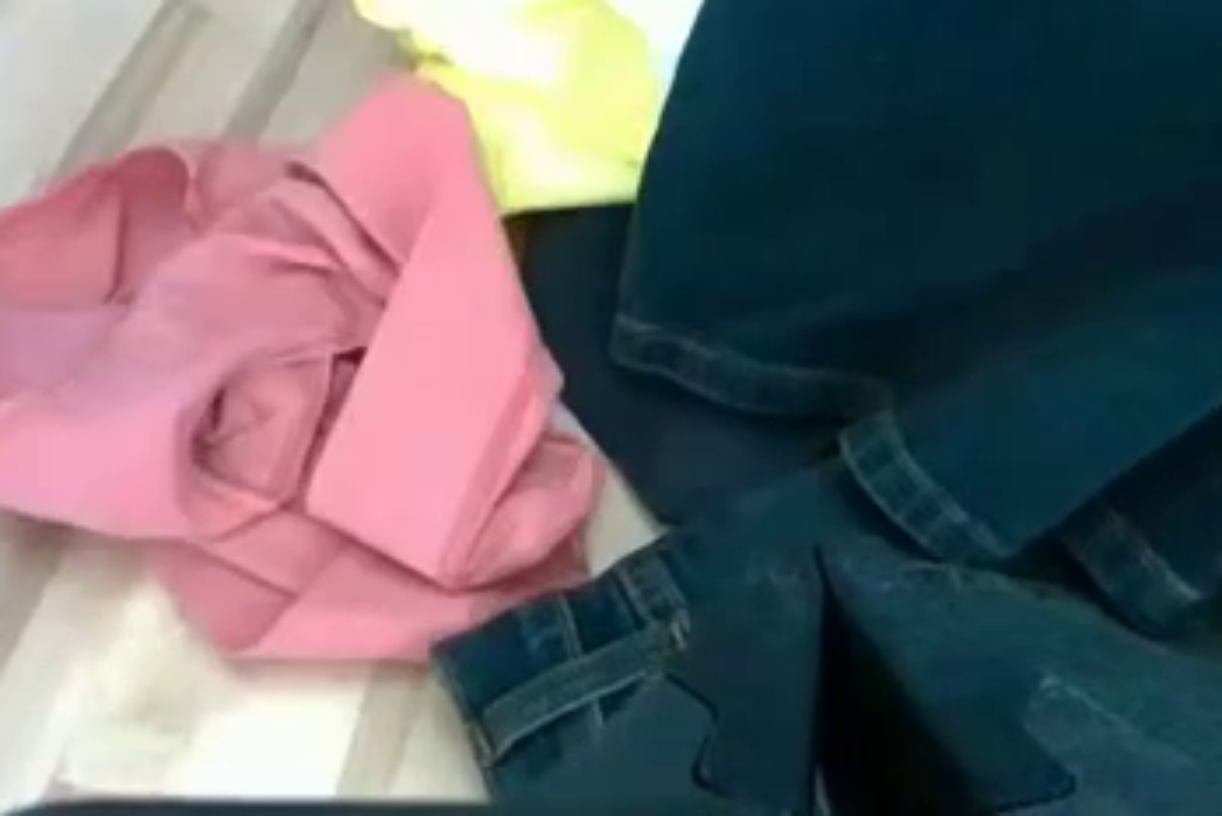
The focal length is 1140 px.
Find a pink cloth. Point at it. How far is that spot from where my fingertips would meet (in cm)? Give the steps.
Where the fingertips would meet: at (805, 597), depth: about 11.0 cm
Pink cloth: at (218, 369), depth: about 32.6 cm
Forward = object depth - fingertip depth = 32.6 - 11.0 = 21.6 cm
Right of the fingertips: about -14.9 cm
Down from the fingertips: about -2.8 cm
Straight-line distance = sqrt(forward^2 + right^2 + down^2) = sqrt(21.6^2 + (-14.9)^2 + (-2.8)^2) = 26.4 cm
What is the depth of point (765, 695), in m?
0.07
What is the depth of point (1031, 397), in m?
0.29
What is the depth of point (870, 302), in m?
0.32
